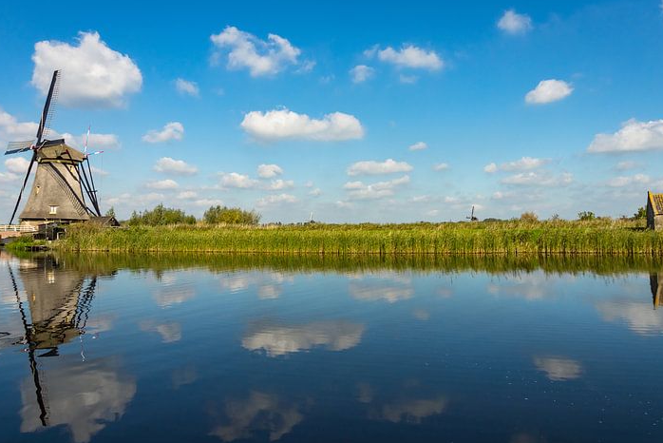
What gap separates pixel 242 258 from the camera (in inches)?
1286

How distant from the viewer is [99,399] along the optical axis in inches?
253

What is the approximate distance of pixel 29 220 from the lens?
52.0m

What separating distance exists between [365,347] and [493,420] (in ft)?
11.6

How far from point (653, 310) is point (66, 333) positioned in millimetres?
14478

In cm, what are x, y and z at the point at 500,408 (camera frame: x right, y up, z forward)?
(217, -240, 589)

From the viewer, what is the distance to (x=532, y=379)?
22.7ft

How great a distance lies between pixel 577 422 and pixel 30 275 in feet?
79.9

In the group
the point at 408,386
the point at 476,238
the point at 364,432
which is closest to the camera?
the point at 364,432

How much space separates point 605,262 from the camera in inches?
1012

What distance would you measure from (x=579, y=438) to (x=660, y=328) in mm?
6675

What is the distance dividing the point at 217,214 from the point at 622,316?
204ft

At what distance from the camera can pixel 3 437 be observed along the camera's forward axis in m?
5.30

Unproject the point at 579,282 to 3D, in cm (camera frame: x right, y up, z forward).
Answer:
(948, -235, 1760)

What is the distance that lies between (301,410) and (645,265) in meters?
24.2

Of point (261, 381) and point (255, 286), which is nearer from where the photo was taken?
point (261, 381)

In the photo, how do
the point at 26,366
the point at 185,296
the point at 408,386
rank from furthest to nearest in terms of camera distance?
the point at 185,296, the point at 26,366, the point at 408,386

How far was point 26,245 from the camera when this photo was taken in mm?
44426

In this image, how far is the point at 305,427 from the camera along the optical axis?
540 centimetres

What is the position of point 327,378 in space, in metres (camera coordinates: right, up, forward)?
(-0.06, -2.43, 7.09)

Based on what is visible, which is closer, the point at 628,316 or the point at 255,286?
the point at 628,316

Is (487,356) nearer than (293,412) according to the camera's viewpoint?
No

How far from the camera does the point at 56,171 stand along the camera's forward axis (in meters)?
51.5
